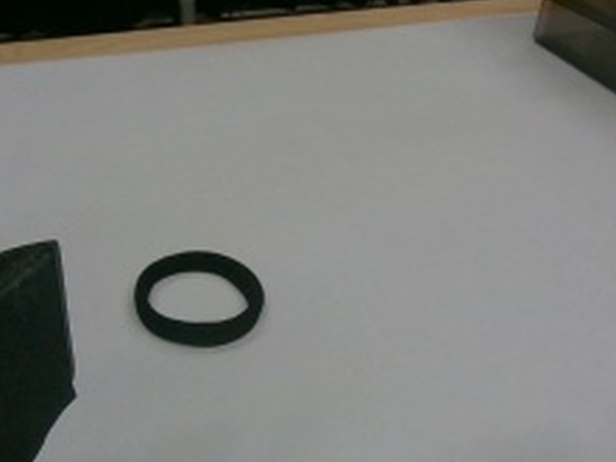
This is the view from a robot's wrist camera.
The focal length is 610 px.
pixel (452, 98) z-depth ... 38.4cm.
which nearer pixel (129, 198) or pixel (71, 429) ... Pixel (71, 429).
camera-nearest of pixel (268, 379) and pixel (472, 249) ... Pixel (268, 379).
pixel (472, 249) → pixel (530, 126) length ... 12.7cm.
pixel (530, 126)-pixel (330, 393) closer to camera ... Pixel (330, 393).
